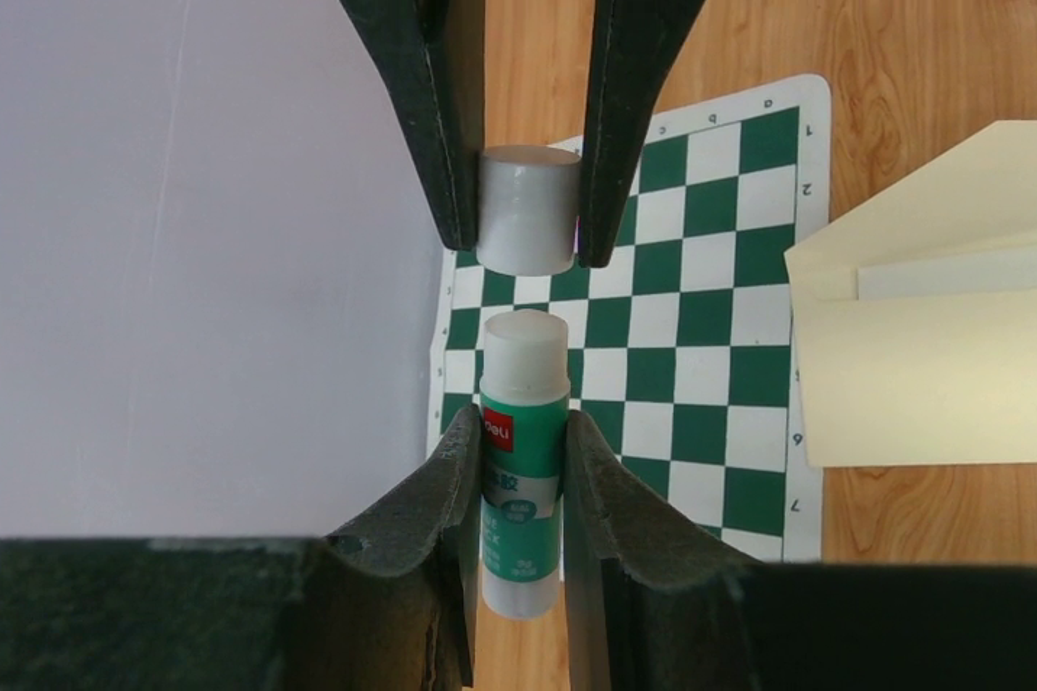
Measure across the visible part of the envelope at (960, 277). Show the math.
True size ≈ 15.4 cm
Edges: (960, 144), (960, 462)
Size in pixels = 462 - 144 = 318 px
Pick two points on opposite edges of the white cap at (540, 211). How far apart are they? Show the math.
True size ≈ 1.7 cm
Edges: (481, 208), (577, 213)
Size in pixels = sqrt((577 - 481)^2 + (213 - 208)^2) = 96 px
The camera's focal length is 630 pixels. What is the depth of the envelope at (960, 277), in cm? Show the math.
Distance from the camera = focal length * true size / size in pixels = 630 * 15.4 / 318 = 30.5 cm
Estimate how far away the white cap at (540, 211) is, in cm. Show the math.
Distance from the camera = focal length * true size / size in pixels = 630 * 1.7 / 96 = 11.2 cm
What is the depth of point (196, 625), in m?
0.03
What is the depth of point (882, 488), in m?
0.33
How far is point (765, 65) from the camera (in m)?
0.40
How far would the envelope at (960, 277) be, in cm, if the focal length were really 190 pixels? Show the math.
Distance from the camera = focal length * true size / size in pixels = 190 * 15.4 / 318 = 9.2 cm
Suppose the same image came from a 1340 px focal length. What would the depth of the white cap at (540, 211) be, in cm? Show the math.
Distance from the camera = focal length * true size / size in pixels = 1340 * 1.7 / 96 = 23.7 cm
